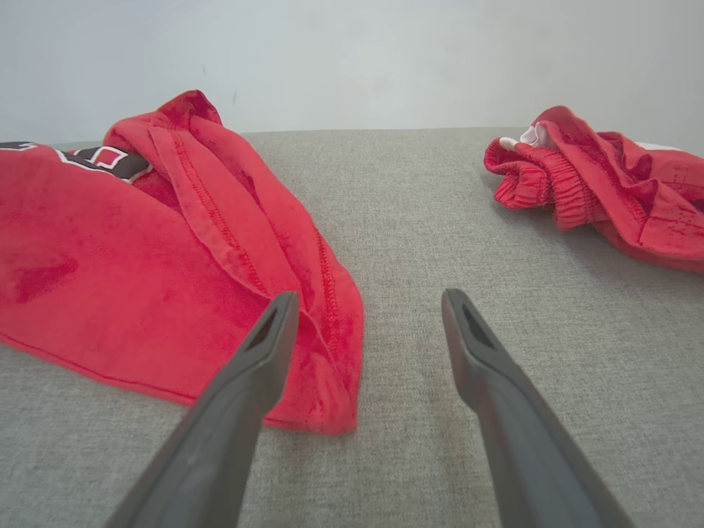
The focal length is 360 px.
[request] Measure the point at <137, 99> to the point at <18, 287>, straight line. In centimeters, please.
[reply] 46.6
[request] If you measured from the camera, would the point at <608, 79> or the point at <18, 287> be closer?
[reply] point at <18, 287>
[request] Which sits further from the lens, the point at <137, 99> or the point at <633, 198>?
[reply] point at <137, 99>
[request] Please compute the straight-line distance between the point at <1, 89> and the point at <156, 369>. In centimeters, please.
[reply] 64.0
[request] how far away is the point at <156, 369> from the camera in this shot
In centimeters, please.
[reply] 15.5
